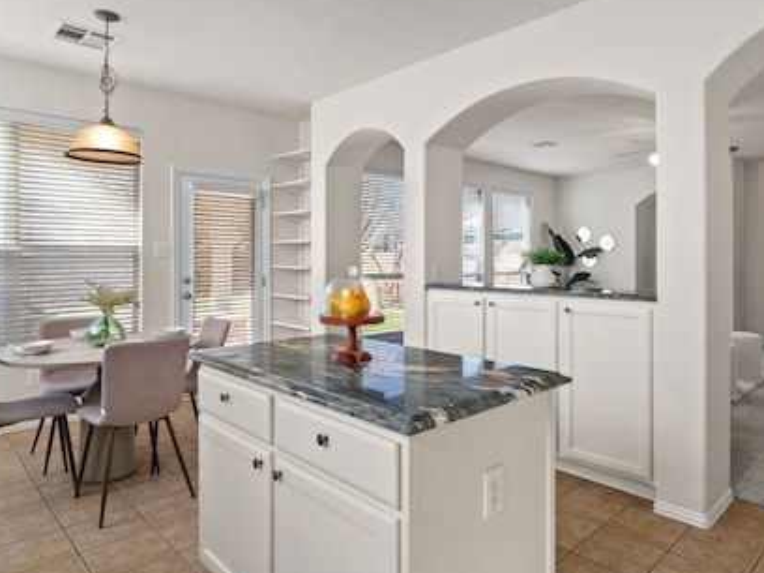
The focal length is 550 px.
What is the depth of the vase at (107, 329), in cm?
328.2
